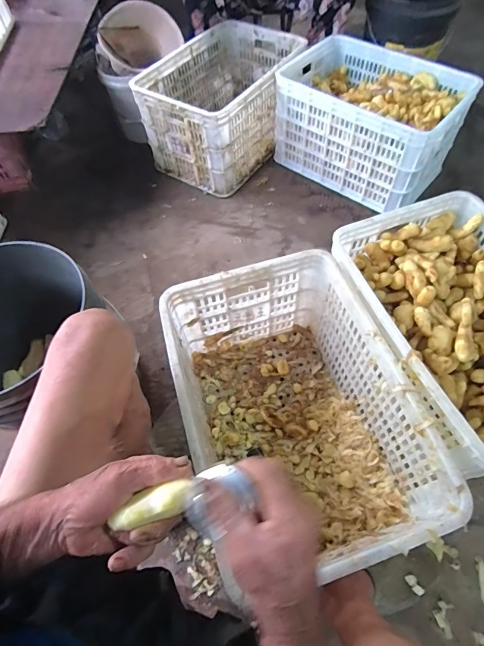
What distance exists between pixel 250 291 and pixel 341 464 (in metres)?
0.41

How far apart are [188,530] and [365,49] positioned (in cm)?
157.1

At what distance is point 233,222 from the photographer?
1219mm

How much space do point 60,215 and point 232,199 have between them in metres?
0.60

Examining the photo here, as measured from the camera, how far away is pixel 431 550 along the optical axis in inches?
27.11

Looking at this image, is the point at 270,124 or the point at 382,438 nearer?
the point at 382,438

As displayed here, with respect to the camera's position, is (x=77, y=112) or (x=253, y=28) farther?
(x=77, y=112)

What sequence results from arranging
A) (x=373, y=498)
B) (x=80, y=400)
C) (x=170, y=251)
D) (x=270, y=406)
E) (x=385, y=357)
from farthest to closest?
(x=170, y=251)
(x=270, y=406)
(x=373, y=498)
(x=385, y=357)
(x=80, y=400)

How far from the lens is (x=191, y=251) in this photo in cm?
114.7

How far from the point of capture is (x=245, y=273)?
0.72 meters

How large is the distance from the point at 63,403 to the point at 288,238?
894mm

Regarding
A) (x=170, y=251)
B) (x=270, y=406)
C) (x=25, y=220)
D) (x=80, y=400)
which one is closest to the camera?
(x=80, y=400)

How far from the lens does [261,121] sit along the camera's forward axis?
4.078ft

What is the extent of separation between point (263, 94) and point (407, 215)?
2.270 ft

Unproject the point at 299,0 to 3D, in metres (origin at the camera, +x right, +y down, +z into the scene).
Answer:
(0.211, -1.179, 1.346)

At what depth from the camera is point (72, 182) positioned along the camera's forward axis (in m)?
1.44

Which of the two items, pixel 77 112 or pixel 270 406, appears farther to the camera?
pixel 77 112

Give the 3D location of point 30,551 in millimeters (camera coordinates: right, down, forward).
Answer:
(-180, 194, 310)

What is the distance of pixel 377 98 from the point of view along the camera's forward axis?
3.843 ft

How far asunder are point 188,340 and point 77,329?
421mm

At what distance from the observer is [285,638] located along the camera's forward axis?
0.833 feet

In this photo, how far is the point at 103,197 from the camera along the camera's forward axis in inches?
51.61

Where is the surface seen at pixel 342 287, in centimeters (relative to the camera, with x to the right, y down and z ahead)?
(19.6, -6.9, 70.4)
